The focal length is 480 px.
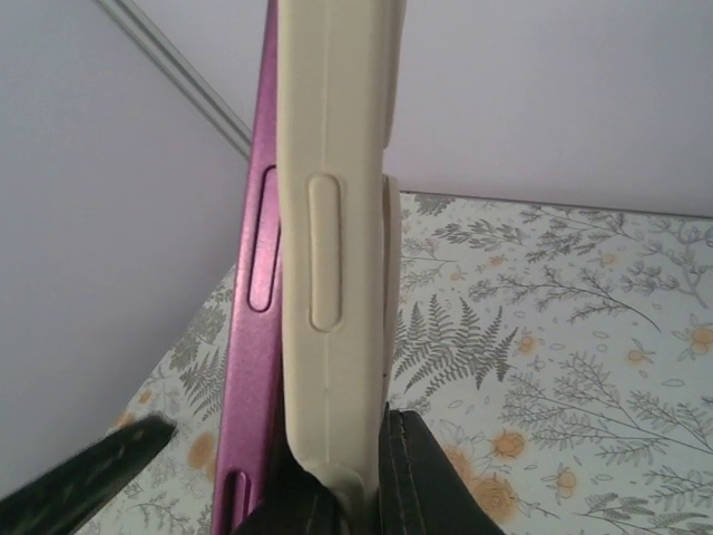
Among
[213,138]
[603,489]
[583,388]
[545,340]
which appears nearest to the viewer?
[603,489]

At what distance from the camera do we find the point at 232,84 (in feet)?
2.126

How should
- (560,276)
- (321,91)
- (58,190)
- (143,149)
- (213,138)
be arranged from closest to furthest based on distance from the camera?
(321,91) → (560,276) → (58,190) → (143,149) → (213,138)

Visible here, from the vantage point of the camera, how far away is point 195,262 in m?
0.752

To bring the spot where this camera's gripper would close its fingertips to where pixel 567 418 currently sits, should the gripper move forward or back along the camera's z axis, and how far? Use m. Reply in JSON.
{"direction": "forward", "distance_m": 0.235}

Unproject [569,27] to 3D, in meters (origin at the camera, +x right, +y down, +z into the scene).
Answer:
(0.137, -0.154, 0.305)

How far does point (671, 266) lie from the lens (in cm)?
35.2

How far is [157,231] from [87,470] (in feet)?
2.222

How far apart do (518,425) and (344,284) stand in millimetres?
332

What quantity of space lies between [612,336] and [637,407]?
56 millimetres

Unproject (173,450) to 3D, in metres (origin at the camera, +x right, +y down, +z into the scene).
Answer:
(-0.211, 0.211, 0.546)

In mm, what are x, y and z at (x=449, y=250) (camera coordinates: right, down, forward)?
(96, -18, 494)

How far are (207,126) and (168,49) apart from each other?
11.6 cm

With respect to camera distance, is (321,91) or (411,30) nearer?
(321,91)

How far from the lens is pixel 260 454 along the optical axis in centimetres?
6.5

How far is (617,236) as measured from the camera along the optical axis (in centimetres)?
39.3

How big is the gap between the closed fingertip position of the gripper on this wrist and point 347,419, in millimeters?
39

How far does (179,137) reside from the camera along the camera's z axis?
70.3 cm

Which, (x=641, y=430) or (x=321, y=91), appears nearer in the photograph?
(x=321, y=91)

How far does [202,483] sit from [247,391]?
19.37 inches

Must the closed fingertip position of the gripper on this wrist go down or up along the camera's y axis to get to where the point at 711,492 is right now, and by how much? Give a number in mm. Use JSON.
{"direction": "down", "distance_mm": 91}

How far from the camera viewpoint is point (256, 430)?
2.57 inches

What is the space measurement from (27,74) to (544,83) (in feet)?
1.933

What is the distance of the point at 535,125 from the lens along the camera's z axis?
39.3 centimetres

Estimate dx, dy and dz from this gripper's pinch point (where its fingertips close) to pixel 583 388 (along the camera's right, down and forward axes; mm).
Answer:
(158, 51, 241)

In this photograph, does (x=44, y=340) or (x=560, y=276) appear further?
(x=44, y=340)

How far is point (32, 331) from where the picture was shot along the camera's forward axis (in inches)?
24.67
